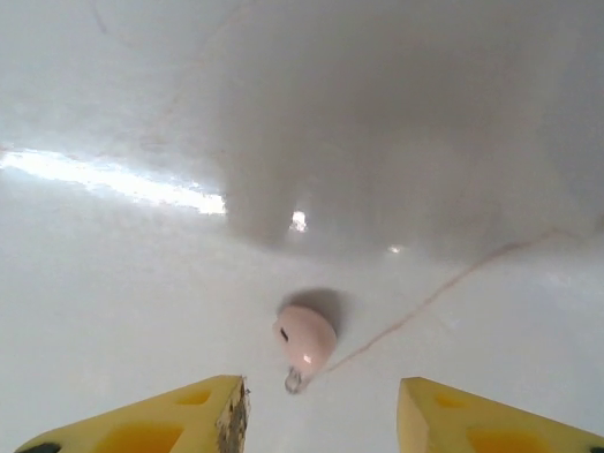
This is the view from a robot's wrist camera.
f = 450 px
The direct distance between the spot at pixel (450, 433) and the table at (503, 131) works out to 6.0 centimeters.
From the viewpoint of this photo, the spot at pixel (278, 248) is 11.1 centimeters away.
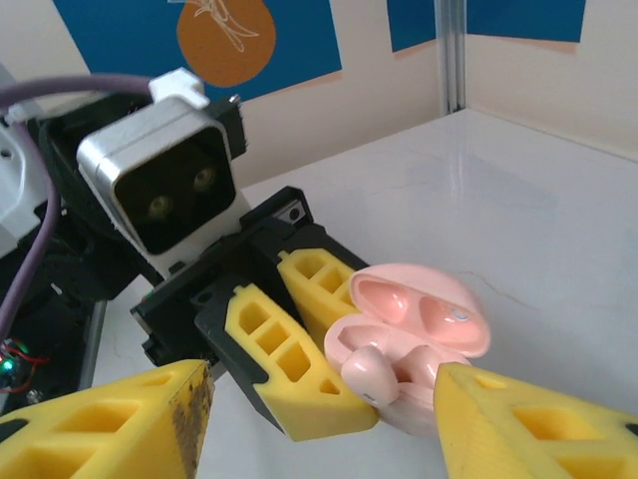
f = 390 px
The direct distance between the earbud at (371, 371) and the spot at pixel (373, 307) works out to 2.8 centimeters.
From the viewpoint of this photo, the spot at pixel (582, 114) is 57.3 centimeters away.
